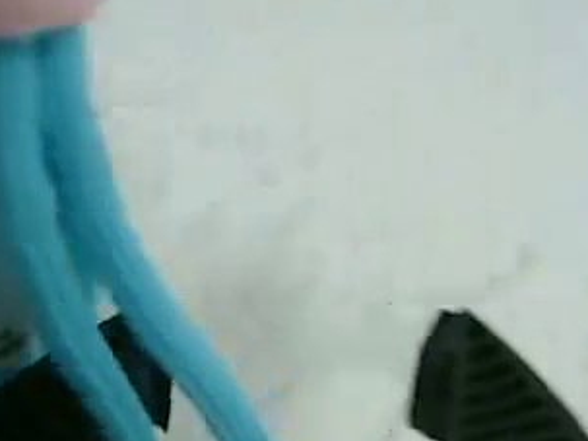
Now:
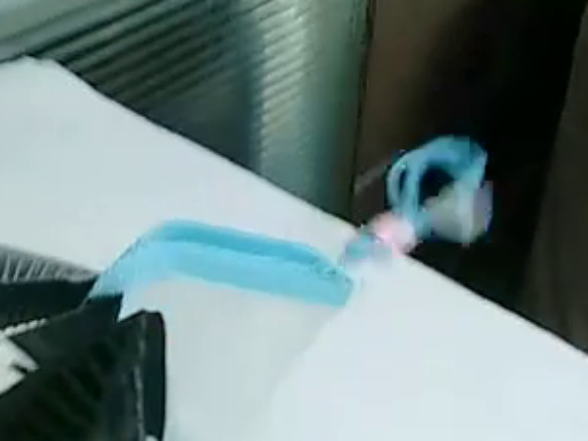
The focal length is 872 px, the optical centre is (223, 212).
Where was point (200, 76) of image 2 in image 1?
out of view
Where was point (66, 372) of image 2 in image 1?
on the gripper
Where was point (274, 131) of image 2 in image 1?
out of view
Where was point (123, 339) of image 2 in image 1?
on the gripper
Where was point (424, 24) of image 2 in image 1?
out of view
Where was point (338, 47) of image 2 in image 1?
out of view
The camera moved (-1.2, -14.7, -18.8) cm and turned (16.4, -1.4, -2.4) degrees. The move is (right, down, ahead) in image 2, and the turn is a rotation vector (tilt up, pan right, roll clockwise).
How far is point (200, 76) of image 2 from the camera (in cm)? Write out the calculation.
In image 1: out of view, so can't triangulate
Depth ≈ 115.1 cm
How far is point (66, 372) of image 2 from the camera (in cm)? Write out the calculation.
In image 1: it moves with the camera, so can't triangulate
Depth ≈ 11.7 cm
